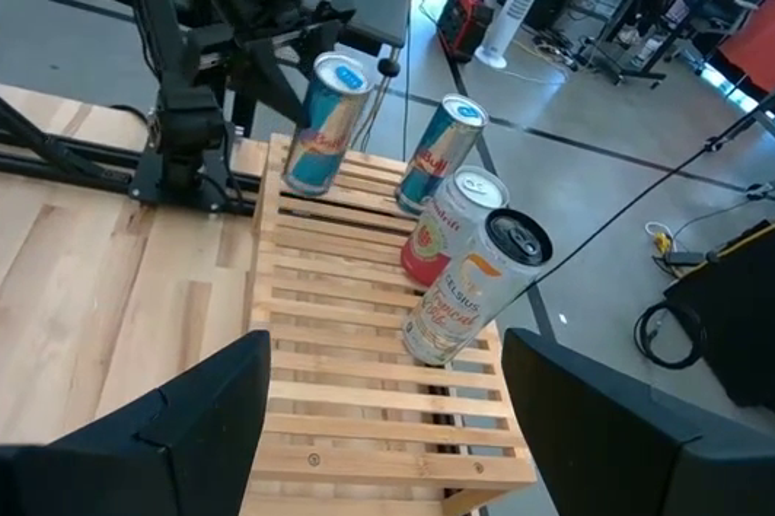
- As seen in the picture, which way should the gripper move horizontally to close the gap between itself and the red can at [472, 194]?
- right
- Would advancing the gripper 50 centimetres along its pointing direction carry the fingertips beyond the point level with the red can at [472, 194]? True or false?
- true
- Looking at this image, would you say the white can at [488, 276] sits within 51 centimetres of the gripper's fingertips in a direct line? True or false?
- true
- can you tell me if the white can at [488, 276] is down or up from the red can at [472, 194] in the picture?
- down
